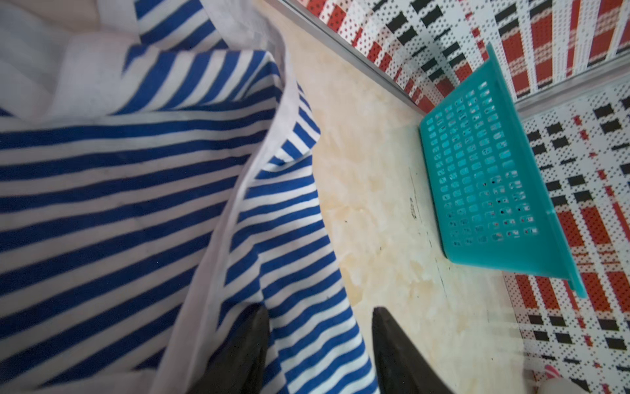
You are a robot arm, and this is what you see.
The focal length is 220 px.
Looking through the camera, the point at (490, 320) is about 13.0 in away.
The point at (319, 22) is farther from the camera than the point at (395, 326) by 5.4 in.
The distance between the lens and the point at (515, 375) is 13.7 in.
Between the point at (502, 284) and the point at (69, 252), the one more in the foreground is the point at (69, 252).
The distance from the camera to the point at (318, 296) comes out to 4.6 in.
